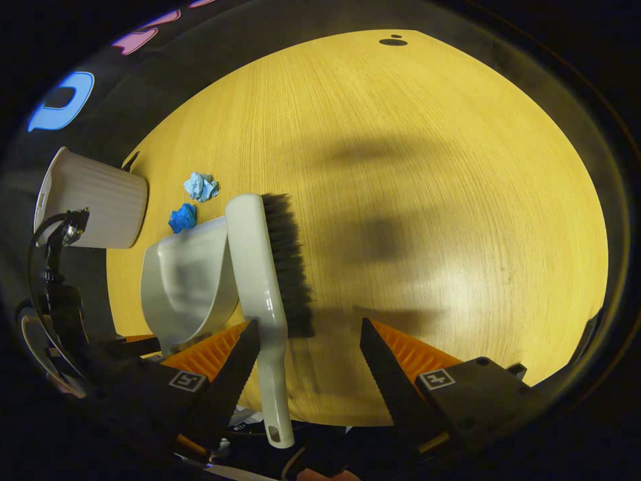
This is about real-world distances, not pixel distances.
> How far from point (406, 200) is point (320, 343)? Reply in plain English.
The vector from point (320, 343) to point (406, 200) has a length of 161 mm.
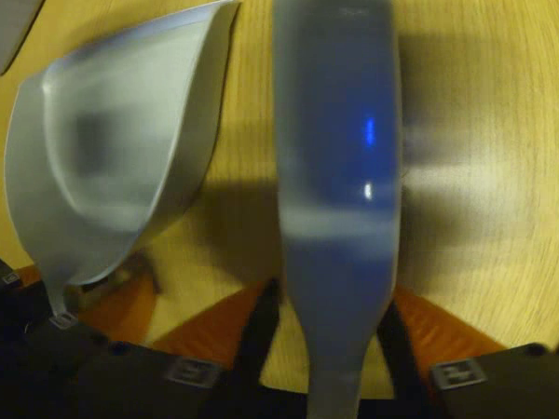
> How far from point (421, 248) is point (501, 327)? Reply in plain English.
The vector from point (501, 327) to point (421, 248) has a length of 88 mm.
